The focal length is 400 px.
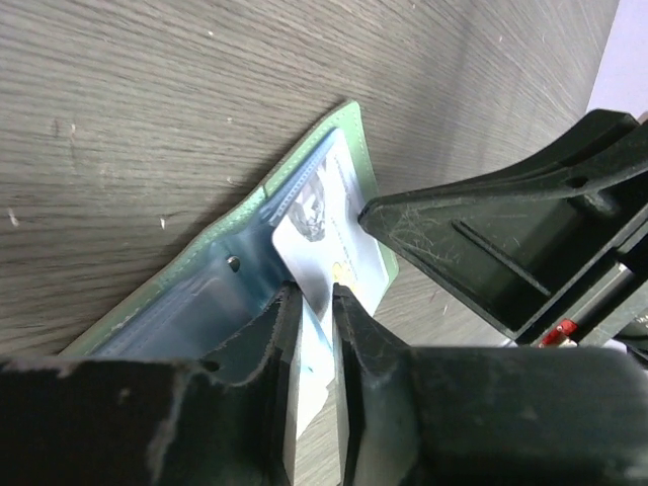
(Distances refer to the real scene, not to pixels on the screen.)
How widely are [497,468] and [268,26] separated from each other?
128 mm

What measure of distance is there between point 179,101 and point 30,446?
9.5 cm

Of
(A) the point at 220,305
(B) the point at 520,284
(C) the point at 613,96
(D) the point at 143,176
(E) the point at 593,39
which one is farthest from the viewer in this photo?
(C) the point at 613,96

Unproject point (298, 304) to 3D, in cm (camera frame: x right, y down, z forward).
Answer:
(-0.8, 1.8, 12.3)

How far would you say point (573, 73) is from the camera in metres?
0.43

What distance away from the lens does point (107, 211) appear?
100 mm

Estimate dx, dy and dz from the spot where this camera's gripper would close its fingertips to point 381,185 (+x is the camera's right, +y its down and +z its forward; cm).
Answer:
(3.1, -4.7, 4.4)

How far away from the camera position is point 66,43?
8.4 centimetres

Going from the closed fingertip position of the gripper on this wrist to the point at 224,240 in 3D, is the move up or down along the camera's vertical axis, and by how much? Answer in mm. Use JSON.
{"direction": "up", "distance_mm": 20}

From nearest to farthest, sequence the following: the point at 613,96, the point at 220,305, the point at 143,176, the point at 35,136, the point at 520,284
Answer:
the point at 35,136
the point at 143,176
the point at 220,305
the point at 520,284
the point at 613,96

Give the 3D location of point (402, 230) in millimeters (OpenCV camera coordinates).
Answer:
(31, -6, 158)

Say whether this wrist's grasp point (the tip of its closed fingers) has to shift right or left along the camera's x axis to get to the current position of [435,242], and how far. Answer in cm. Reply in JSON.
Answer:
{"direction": "right", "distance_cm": 4.8}

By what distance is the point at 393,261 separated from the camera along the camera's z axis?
8.56 inches

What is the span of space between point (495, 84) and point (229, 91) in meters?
0.22

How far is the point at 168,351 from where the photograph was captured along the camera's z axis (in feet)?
0.38

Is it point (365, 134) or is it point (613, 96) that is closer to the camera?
point (365, 134)

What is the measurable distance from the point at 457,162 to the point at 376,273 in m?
0.11

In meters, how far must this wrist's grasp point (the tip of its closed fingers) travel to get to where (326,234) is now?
0.02

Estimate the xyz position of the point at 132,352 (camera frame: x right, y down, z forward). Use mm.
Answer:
(-53, 29, 108)

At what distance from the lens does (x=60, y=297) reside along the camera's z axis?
9.6 cm

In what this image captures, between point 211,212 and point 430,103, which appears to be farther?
point 430,103

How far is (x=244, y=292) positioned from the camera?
13.2cm

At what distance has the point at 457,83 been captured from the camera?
0.742 ft

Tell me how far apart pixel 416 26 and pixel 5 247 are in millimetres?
178

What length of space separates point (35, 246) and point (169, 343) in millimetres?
43

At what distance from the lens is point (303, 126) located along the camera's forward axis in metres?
0.14

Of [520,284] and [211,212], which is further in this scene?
[520,284]
